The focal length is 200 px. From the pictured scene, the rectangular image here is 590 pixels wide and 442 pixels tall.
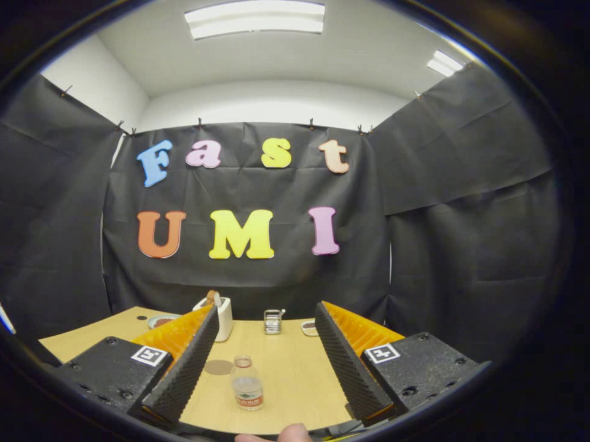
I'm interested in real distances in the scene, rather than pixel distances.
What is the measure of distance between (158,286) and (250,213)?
28.31 inches

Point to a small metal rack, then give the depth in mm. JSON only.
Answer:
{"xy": [273, 321], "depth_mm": 700}

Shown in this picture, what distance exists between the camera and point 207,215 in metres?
1.039

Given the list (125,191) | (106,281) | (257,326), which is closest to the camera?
(257,326)

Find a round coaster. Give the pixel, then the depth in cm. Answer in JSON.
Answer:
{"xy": [219, 366], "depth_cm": 41.3}

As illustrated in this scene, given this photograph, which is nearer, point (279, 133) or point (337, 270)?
point (337, 270)

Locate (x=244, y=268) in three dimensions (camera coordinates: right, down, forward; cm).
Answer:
(-25.2, 28.1, 98.2)

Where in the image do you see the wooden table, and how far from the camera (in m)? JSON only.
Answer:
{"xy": [290, 368], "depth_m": 0.442}

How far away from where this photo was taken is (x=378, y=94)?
1853 mm

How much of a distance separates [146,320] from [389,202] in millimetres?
1483

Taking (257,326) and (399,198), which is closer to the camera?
(257,326)

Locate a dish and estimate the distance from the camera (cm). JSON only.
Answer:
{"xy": [309, 327], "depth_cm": 70.3}

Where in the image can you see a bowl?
(161, 321)

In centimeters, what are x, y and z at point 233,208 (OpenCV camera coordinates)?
(-33.4, -8.2, 107.0)

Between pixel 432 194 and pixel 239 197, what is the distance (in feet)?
3.433

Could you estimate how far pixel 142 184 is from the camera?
1045mm

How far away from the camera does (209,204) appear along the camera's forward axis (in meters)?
1.057

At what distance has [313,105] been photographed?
5.426 ft

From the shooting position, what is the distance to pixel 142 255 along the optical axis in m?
0.923

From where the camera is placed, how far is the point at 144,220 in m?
0.981

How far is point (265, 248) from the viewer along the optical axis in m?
1.026

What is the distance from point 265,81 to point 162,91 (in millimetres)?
1389

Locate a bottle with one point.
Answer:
(247, 383)
